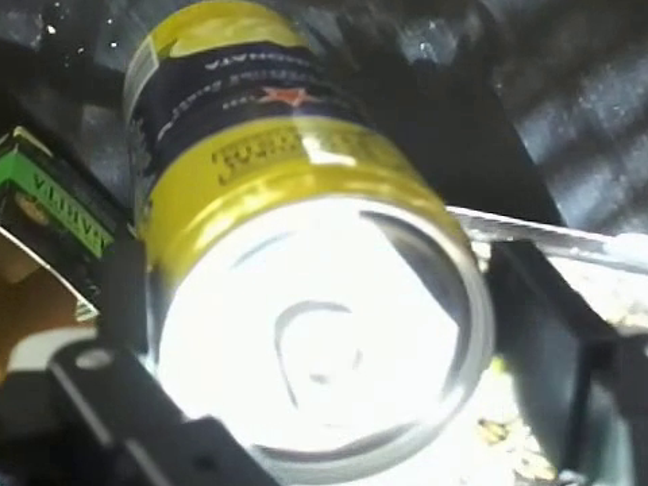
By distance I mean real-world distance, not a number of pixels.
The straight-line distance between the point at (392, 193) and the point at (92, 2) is 28.1 cm.
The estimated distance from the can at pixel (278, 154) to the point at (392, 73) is 28.7 cm.
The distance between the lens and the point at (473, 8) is 43.7 cm.
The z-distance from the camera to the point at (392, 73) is 44.4 cm.
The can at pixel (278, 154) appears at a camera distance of 16.5 cm.
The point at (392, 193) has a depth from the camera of 15.9 cm.
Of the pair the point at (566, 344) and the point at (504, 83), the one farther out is the point at (504, 83).
